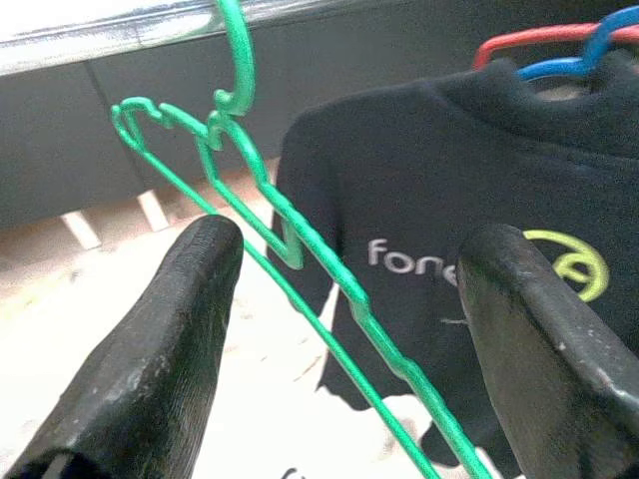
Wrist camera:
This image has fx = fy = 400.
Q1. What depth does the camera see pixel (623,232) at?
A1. The depth is 0.234 meters.

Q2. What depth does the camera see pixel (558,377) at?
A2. The depth is 0.062 meters.

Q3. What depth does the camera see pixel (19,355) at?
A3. The depth is 0.880 meters.

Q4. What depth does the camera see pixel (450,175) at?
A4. The depth is 0.260 meters.

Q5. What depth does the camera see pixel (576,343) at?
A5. The depth is 0.061 meters.

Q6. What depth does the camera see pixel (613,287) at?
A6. The depth is 0.261 meters.

